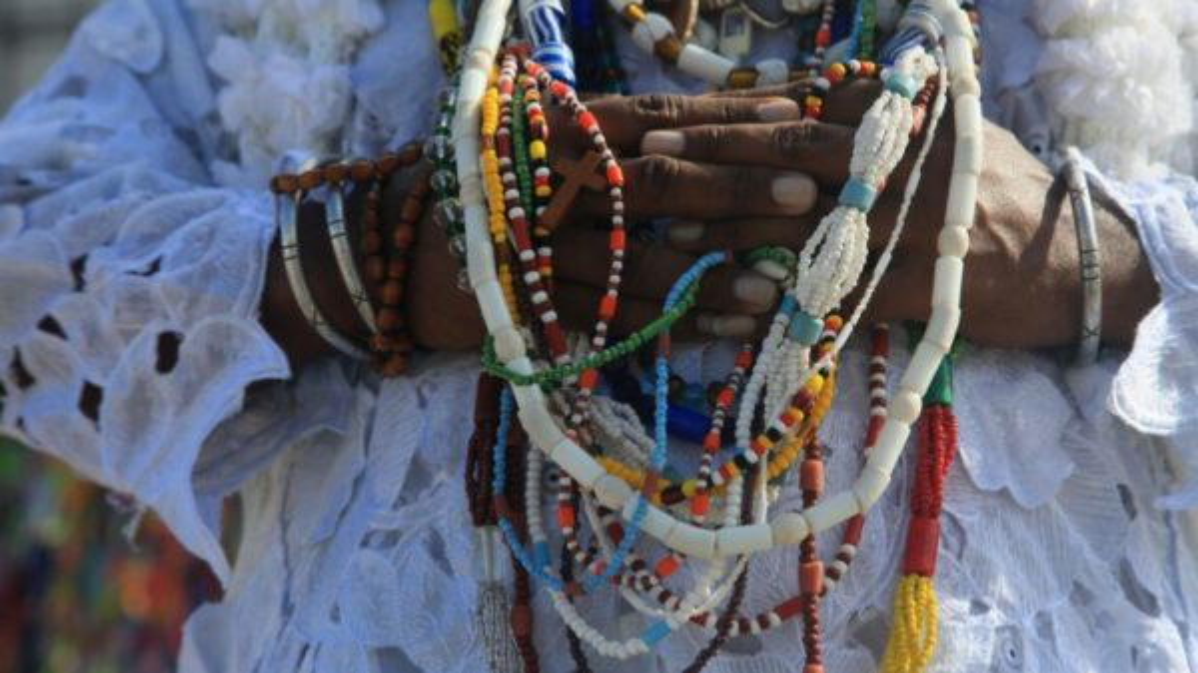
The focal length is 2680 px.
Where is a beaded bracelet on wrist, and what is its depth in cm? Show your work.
Pixel: (370, 244)
Opposite edges: (352, 162), (396, 374)
Size in the image = √((396 - 352)² + (374 - 162)²) = 217 px
Actual size ≈ 7.0 cm
Distance from the camera = focal length · actual size / size in the image = 2680 · 7.0 / 217 = 86.5 cm
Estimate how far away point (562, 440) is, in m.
0.795
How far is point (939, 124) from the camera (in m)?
0.819
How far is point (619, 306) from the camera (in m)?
0.822
